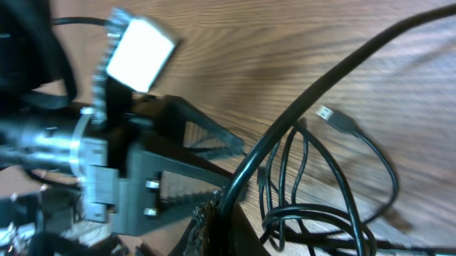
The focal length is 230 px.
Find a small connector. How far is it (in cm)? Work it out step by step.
Pixel: (336, 118)
Opposite edges: (319, 108), (358, 132)
Size in pixels = sqrt((358 - 319)**2 + (132 - 108)**2) = 46 px
Real size ~ 4.7 cm
Distance from the camera = focal length * real size / size in pixels = 230 * 4.7 / 46 = 23.5 cm
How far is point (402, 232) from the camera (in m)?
0.217
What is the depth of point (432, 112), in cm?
19.8
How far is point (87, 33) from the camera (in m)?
0.693
